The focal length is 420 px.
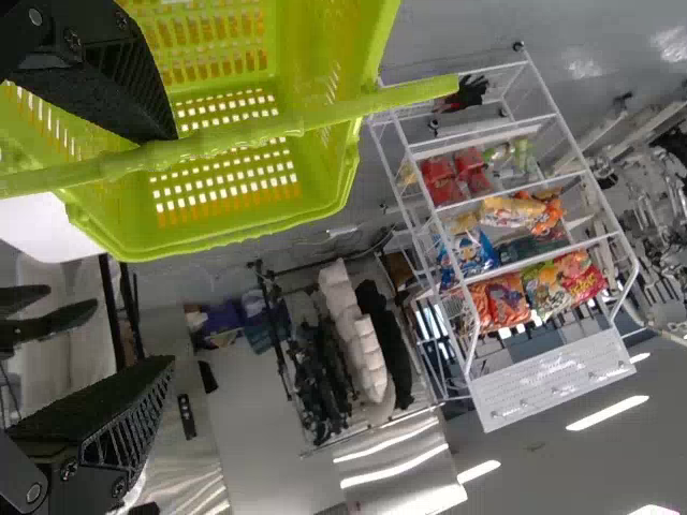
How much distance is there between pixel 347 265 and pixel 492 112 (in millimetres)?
2274

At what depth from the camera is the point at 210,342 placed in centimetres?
464.8

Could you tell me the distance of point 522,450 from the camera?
5.361 m

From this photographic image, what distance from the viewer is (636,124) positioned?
3.269 m

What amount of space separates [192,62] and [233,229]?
194mm

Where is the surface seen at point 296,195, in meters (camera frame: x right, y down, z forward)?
(-0.055, -0.070, 0.510)

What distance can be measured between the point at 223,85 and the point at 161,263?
2693mm

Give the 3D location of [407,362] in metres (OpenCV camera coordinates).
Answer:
(0.514, 0.865, 3.352)

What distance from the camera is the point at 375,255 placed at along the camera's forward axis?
165.75 inches

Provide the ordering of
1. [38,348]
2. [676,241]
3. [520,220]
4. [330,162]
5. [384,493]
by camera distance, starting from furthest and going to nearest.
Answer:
[384,493] > [676,241] > [38,348] > [520,220] > [330,162]

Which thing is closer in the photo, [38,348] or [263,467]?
[38,348]

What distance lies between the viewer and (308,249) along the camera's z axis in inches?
141.05

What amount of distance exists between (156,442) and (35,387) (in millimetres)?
1724

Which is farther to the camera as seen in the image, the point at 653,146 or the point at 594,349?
the point at 653,146

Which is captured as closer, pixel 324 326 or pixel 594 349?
pixel 594 349

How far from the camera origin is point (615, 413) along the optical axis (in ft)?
18.009

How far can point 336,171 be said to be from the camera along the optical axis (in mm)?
441

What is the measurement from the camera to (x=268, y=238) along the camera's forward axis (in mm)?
3144

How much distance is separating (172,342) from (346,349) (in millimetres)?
1534

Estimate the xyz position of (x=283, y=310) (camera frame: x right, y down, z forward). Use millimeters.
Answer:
(-540, 527, 3893)

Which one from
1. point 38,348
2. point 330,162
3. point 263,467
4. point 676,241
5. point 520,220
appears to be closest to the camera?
point 330,162

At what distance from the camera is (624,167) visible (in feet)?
12.669

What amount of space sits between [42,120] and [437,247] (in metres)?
1.462
